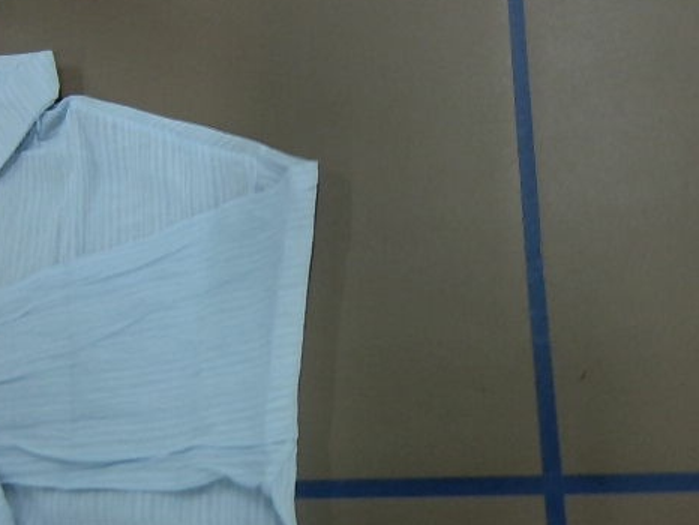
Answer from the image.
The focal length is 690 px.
Between the point at x=266, y=239 and the point at x=593, y=465, the one that lies farther from the camera is the point at x=266, y=239.
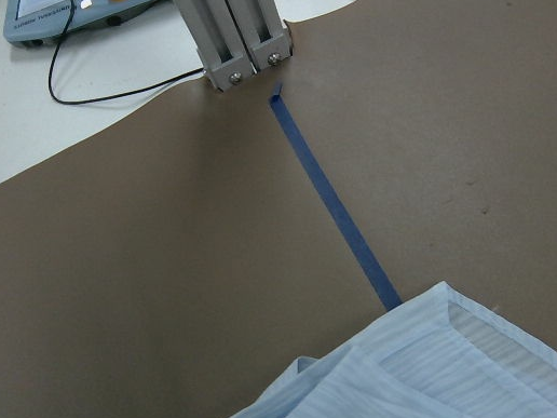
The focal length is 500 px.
Between the point at x=403, y=122 and the point at x=72, y=98, the one that lies farther from the camera is the point at x=72, y=98.
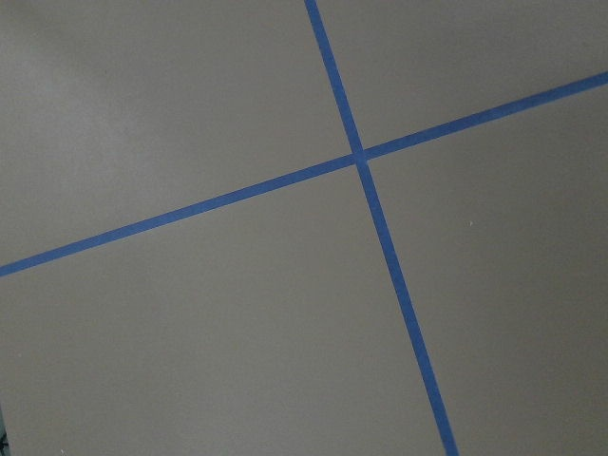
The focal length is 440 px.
Between the point at x=605, y=406 and the point at x=49, y=46, the one that lies farther from the camera is the point at x=49, y=46.
